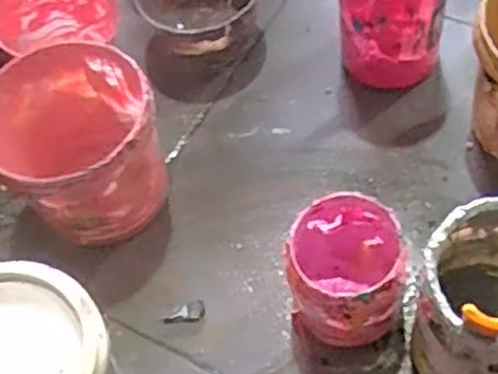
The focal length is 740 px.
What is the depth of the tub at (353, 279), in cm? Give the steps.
Opposite edges: (345, 192), (345, 348)
Real size: about 11.4 cm
Apparent size = 348 - 192 = 156 px
Distance = focal length * real size / apparent size = 740 * 11.4 / 156 = 54.1 cm
